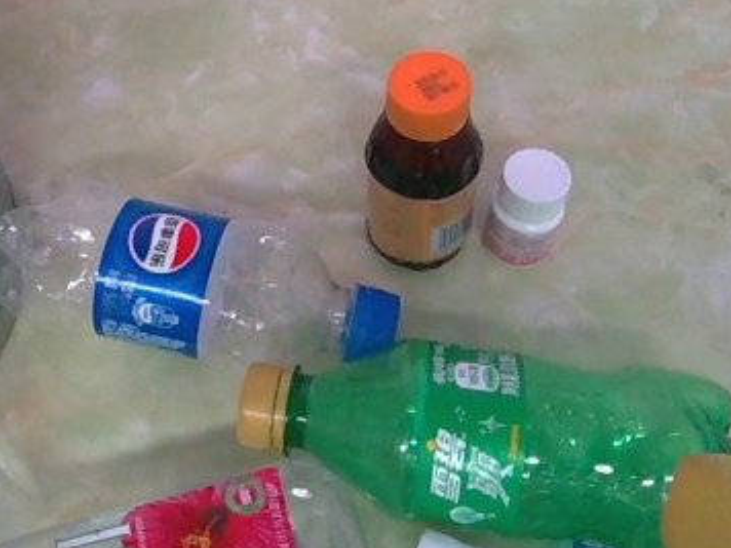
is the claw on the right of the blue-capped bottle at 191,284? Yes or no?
Yes.
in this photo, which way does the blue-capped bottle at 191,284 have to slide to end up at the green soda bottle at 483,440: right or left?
Right.
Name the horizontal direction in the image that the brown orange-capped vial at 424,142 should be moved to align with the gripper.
Left.
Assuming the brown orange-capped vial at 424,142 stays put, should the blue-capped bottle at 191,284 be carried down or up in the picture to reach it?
Up.
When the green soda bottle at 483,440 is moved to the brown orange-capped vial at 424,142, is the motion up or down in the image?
Up.
